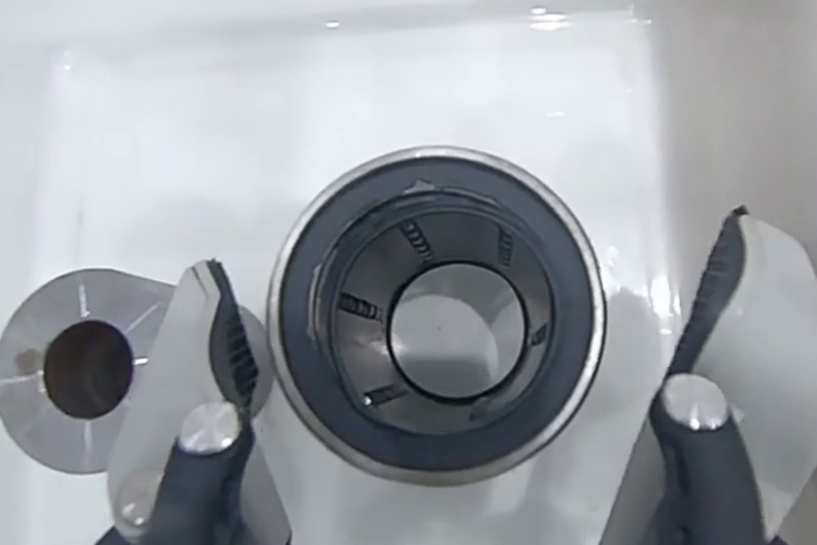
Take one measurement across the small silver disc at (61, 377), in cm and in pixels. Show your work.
Physical size ≈ 3.6 cm
Opposite edges: (31, 456), (103, 270)
Size in the image = √((103 − 31)² + (456 − 270)²) = 199 px
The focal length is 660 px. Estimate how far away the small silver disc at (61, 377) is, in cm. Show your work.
Depth = focal length × physical size ÷ size in the image = 660 × 3.6 ÷ 199 = 11.9 cm
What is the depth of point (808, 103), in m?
0.11
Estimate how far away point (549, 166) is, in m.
0.17
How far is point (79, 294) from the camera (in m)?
0.12
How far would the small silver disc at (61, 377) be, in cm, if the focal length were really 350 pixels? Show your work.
Depth = focal length × physical size ÷ size in the image = 350 × 3.6 ÷ 199 = 6.3 cm
